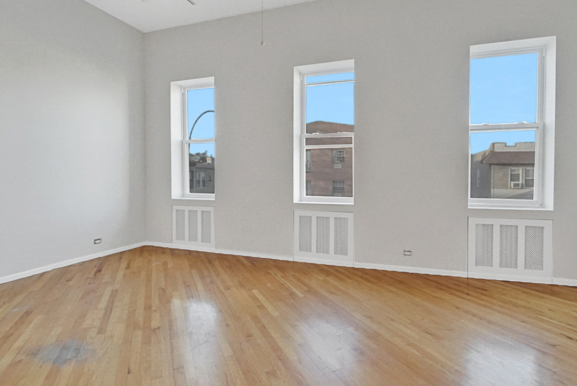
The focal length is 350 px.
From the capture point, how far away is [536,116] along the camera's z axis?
364 cm

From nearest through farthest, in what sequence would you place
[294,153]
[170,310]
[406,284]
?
[170,310] < [406,284] < [294,153]

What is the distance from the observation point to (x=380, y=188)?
409 cm

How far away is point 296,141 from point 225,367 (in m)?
3.11

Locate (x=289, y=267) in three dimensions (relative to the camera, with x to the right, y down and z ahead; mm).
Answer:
(30, 910, 4339)

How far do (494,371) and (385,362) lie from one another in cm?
60

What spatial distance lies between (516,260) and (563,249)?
435mm

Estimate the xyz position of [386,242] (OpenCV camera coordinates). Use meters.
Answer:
(1.17, 0.58, 4.09)

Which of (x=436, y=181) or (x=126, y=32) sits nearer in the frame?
(x=436, y=181)

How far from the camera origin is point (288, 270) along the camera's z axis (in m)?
4.19

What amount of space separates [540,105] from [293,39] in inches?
118

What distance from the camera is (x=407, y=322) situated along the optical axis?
2630 mm

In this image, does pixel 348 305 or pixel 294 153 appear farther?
pixel 294 153

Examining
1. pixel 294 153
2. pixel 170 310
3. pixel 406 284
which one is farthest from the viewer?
pixel 294 153

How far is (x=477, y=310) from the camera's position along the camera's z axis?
111 inches

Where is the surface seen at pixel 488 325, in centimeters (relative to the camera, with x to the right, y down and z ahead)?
(149, 99, 255)

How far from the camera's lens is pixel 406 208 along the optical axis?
3.97m

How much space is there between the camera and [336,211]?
14.3 ft

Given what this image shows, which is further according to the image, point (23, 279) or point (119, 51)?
point (119, 51)

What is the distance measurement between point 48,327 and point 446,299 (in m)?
3.22

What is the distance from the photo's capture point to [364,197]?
4188 millimetres

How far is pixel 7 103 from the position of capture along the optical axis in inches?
150

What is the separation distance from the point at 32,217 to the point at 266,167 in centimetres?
273
